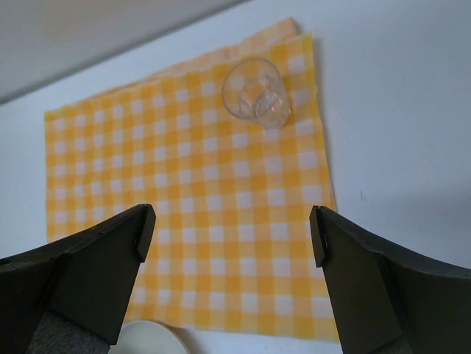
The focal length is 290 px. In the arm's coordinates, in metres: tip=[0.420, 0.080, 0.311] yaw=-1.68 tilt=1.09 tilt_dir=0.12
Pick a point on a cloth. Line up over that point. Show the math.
Cloth: at (232, 236)
Spot straight below the gripper: (321, 220)
Error right in the image ≈ -0.136 m
Error up in the image ≈ -0.024 m
Image right, in the arm's axes = (cos(yaw), sin(yaw)) = (cos(-1.68), sin(-1.68)) = (-0.109, -0.994)
Image up, in the arm's axes = (-sin(yaw), cos(yaw)) = (0.994, -0.109)
Move = error right × image right + error up × image up = -0.136 × (-0.109, -0.994) + (-0.024) × (0.994, -0.109) = (-0.009, 0.138) m
Goal = tip + move = (0.420, 0.080) + (-0.009, 0.138) = (0.411, 0.218) m
Distance to move = √((-0.009)² + 0.138²) = 0.138 m
Lined up before moving (within 0.02 m)? 0.138 ≥ 0.02, so no
